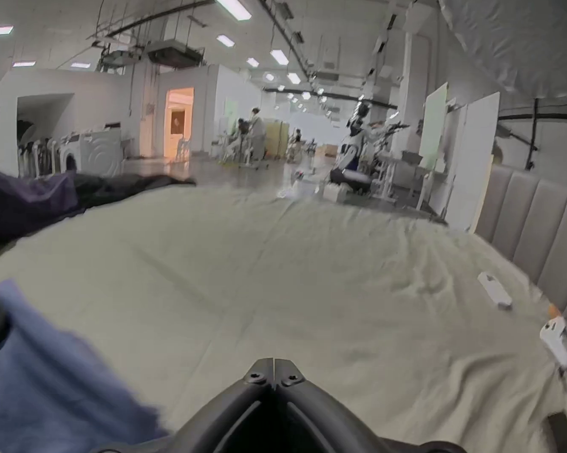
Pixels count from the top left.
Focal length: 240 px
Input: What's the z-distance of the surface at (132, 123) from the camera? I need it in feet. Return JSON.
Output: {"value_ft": 20.5}
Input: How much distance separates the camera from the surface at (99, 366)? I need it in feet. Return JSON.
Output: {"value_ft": 0.6}
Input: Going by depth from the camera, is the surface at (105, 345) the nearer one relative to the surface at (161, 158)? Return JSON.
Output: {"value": true}
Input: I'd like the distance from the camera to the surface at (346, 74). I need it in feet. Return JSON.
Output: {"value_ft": 21.8}
